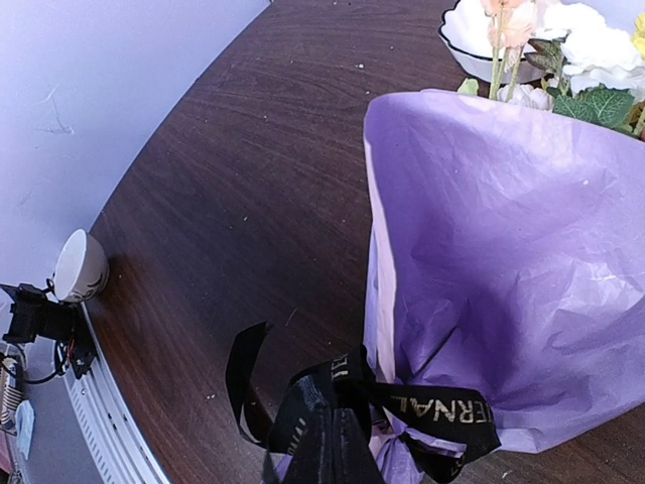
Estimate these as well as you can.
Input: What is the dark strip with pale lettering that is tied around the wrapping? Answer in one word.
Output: Ribbon
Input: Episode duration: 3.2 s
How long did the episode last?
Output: 3.2 s
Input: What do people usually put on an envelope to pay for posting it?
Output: A postage stamp
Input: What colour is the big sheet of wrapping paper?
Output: Light purple
Input: Please compare the spot at [139, 118] and the spot at [504, 252] and say which is nearer to the camera.
Output: spot at [504, 252]
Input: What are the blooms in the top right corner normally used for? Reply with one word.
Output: Decoration
